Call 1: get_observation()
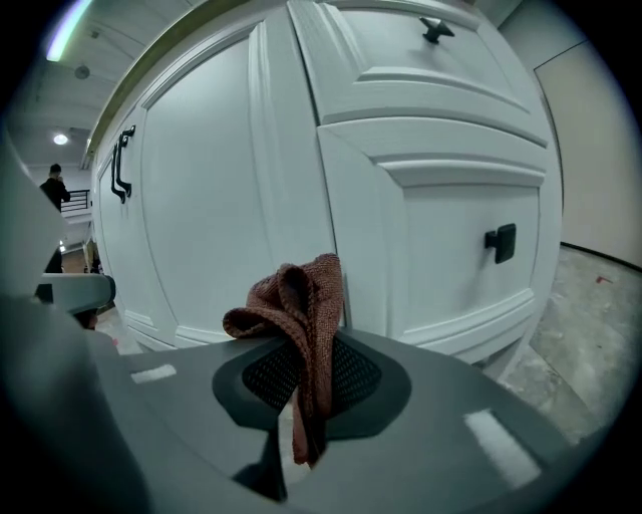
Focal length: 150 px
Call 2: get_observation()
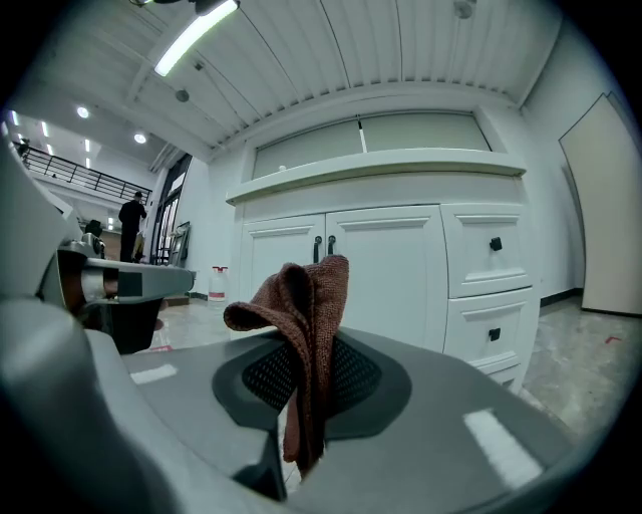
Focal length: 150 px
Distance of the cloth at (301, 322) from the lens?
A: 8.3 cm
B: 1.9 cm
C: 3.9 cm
A
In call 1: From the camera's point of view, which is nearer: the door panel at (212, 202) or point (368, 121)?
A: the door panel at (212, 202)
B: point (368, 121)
B
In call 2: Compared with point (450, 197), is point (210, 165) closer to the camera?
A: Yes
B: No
B
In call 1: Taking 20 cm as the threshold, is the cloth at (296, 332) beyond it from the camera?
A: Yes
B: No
B
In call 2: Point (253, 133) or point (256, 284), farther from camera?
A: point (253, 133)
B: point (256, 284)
A
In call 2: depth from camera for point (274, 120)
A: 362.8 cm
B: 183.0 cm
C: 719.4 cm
B
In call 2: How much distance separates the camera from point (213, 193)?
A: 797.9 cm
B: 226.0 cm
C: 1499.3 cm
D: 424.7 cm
B
